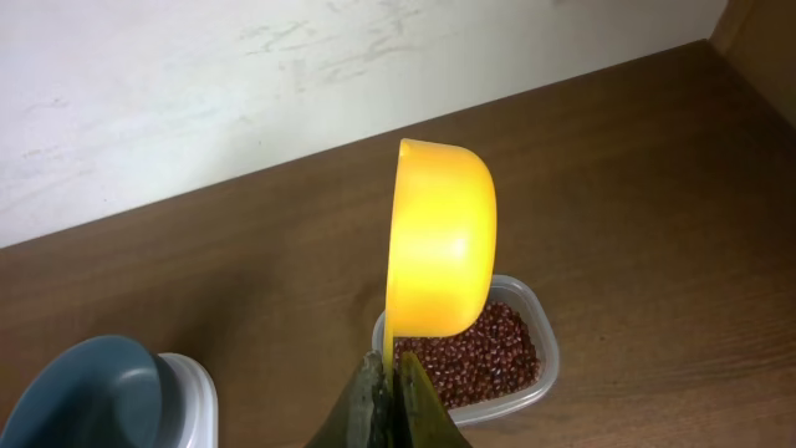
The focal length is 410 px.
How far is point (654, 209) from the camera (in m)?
0.466
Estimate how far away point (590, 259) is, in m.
0.452
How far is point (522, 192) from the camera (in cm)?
51.2
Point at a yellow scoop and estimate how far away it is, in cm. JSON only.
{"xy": [443, 204], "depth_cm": 9.9}
